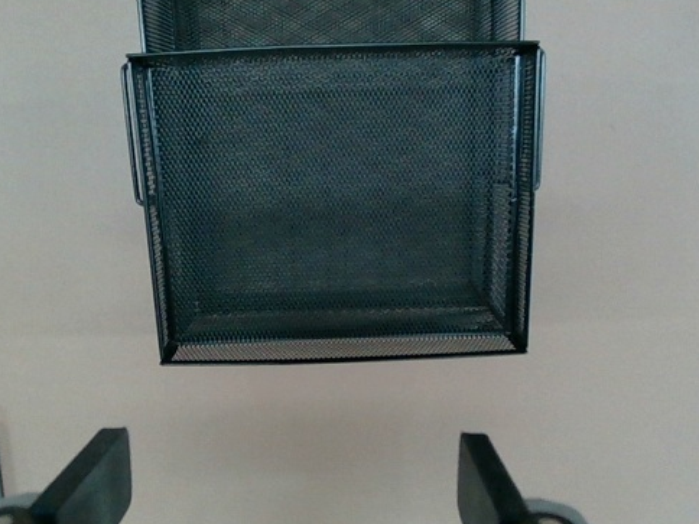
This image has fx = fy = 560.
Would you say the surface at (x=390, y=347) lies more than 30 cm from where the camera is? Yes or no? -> yes
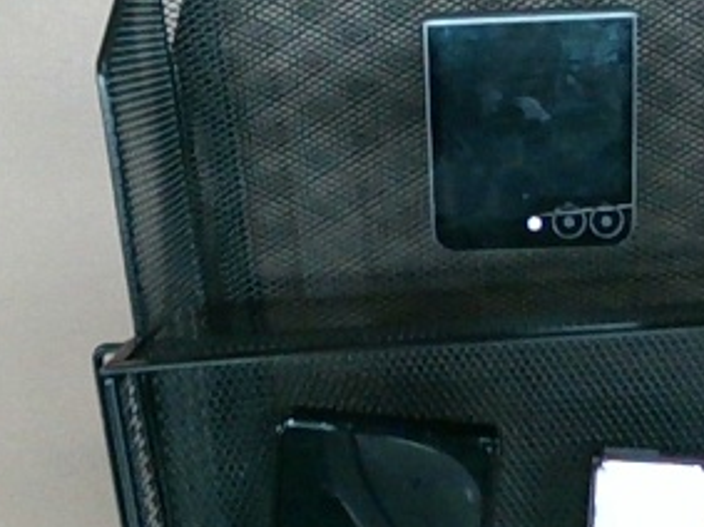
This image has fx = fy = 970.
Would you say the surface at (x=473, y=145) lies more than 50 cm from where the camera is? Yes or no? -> no
